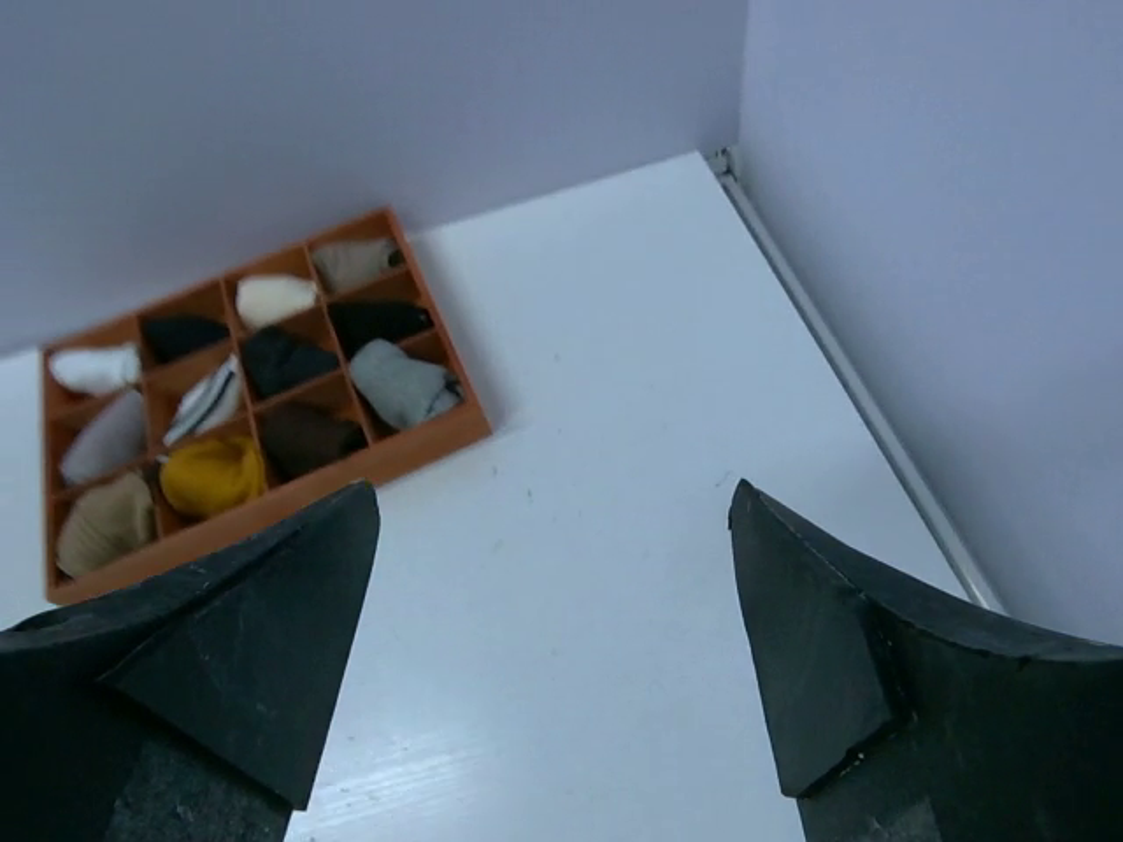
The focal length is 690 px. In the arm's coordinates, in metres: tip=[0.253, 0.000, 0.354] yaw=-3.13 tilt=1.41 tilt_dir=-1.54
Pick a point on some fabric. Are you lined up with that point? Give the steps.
Fabric: at (407, 390)
Spot straight below the gripper: (645, 716)
Gap right in the picture: about -0.169 m
Gap up in the picture: about 0.230 m
Picture right, in the arm's axes = (cos(yaw), sin(yaw)) = (cos(-3.13), sin(-3.13)) = (-1.000, -0.012)
Picture up, in the arm's axes = (-sin(yaw), cos(yaw)) = (0.012, -1.000)
Move = gap right * picture right + gap up * picture up = -0.169 * (-1.000, -0.012) + 0.230 * (0.012, -1.000) = (0.172, -0.228) m
Target = tip + move = (0.253, 0.000) + (0.172, -0.228) = (0.425, -0.228) m
Length of the move = sqrt(0.172^2 + (-0.228)^2) = 0.286 m
Lined up (within 0.02 m)? 0.286 >= 0.02, so no
